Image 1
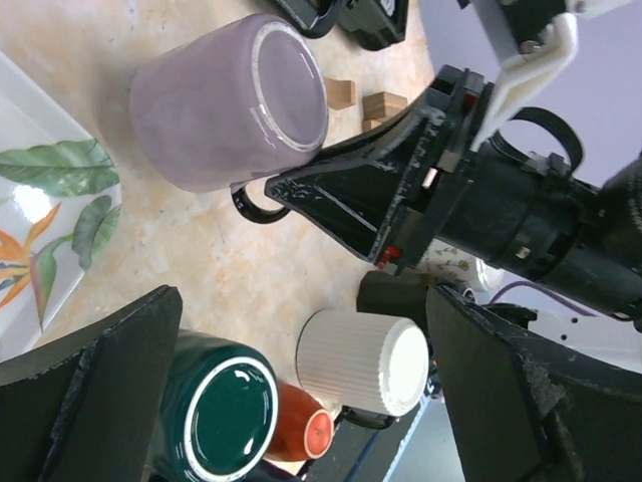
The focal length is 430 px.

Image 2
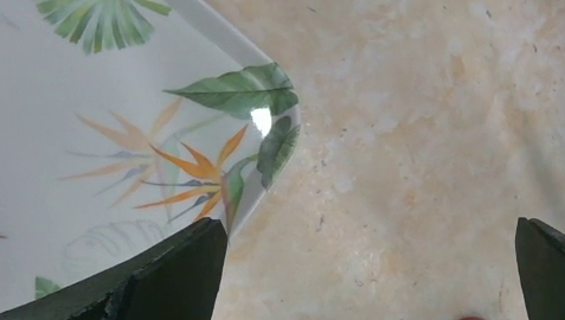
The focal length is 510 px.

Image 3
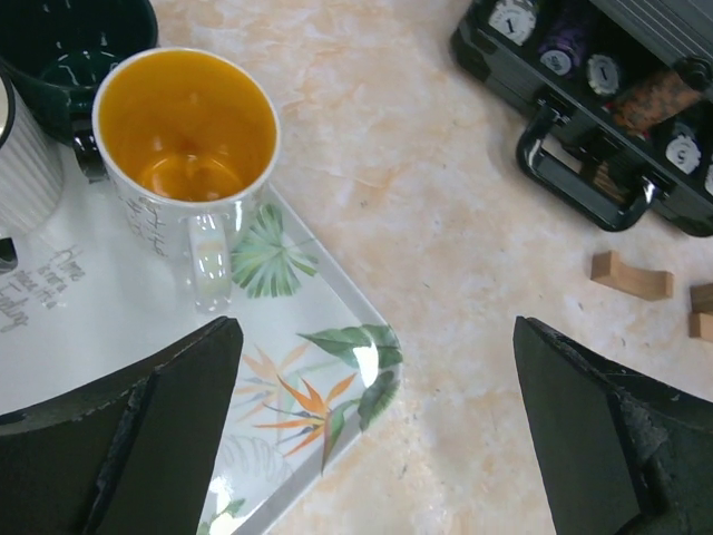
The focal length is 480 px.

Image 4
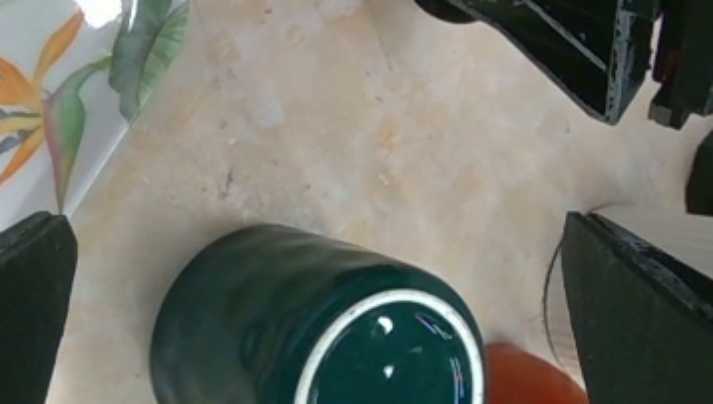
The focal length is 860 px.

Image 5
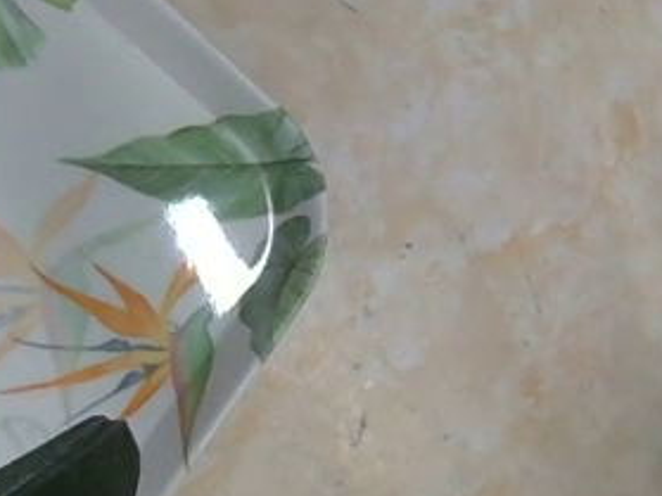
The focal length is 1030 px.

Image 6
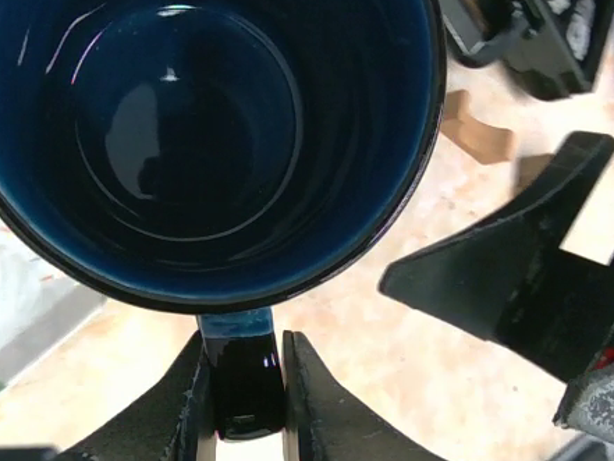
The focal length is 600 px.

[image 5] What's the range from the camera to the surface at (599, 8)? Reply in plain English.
The photo places the surface at (599, 8) at a depth of 407 mm.

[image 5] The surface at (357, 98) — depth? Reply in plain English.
The surface at (357, 98) appears at a camera distance of 359 mm.

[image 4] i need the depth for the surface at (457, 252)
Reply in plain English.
From the lens, the surface at (457, 252) is about 381 mm away.

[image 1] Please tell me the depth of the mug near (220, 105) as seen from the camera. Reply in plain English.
In camera coordinates, the mug near (220, 105) has a depth of 214 mm.

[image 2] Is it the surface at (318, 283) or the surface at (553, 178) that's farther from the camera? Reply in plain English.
Seen from the camera, of the surface at (318, 283) and the surface at (553, 178) the further one is the surface at (553, 178).

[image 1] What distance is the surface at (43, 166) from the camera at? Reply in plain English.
The surface at (43, 166) sits 241 mm from the camera.

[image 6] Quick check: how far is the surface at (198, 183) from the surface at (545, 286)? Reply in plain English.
Measured in 3D, the distance from the surface at (198, 183) to the surface at (545, 286) is 180 mm.

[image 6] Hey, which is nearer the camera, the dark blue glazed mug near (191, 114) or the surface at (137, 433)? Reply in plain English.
Checking the dark blue glazed mug near (191, 114) against the surface at (137, 433), the one with less depth is the surface at (137, 433).

